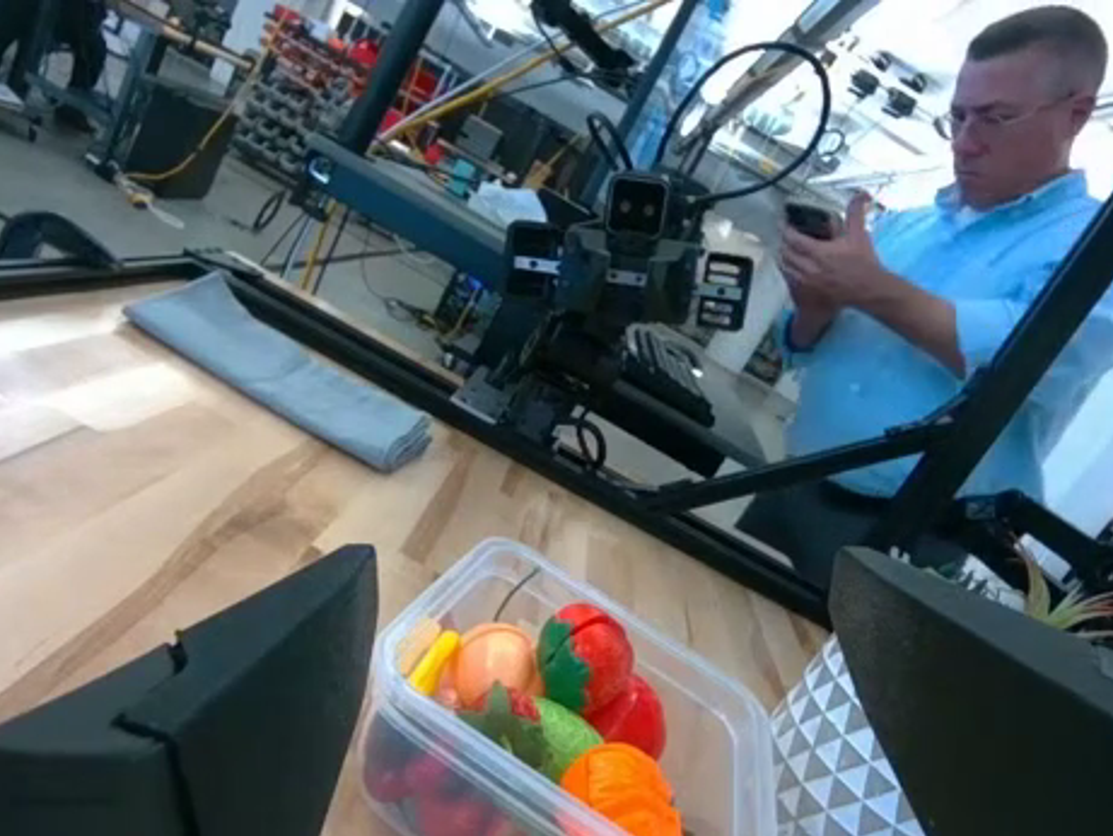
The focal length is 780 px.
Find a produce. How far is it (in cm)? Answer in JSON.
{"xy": [583, 643], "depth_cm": 35.2}
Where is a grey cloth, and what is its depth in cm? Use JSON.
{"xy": [196, 317], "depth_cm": 62.0}
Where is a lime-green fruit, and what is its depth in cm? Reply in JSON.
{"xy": [570, 735], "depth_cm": 32.5}
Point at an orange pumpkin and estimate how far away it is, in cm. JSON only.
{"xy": [614, 776], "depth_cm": 30.3}
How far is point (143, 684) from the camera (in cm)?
6.6
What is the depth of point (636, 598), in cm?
59.1
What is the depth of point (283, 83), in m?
3.746
